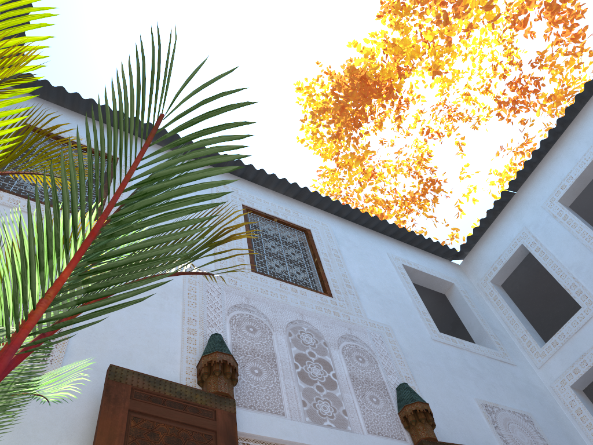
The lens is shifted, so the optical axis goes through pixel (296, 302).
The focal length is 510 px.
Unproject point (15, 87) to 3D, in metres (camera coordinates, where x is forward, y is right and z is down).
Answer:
(3.83, -2.12, -1.63)

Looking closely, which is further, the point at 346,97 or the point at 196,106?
the point at 346,97

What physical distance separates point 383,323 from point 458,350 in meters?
0.70

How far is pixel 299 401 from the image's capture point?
2.62m

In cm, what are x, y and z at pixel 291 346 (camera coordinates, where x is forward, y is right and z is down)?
(296, -3, 26)

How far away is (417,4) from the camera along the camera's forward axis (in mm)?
8435

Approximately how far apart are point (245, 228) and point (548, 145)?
321 cm

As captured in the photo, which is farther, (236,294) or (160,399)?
(236,294)

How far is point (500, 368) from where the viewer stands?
4046 millimetres

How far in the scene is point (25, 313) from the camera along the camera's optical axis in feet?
2.56

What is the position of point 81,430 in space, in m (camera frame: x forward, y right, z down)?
(1.93, -0.82, 0.49)

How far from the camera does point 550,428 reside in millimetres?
3676

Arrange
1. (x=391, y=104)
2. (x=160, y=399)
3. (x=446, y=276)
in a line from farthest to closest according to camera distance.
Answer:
(x=391, y=104) > (x=446, y=276) > (x=160, y=399)

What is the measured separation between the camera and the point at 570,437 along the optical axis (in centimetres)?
372

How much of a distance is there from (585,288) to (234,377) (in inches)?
125

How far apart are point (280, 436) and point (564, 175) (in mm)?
3837

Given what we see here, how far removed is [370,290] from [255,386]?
1756 mm

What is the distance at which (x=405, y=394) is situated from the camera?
299cm

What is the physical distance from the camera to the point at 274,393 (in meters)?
2.58

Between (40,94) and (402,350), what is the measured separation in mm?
3379

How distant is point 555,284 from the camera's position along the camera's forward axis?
19.7 ft

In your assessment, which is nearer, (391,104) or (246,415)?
(246,415)

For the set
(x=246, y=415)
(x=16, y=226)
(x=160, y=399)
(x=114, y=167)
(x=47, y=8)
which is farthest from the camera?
(x=16, y=226)
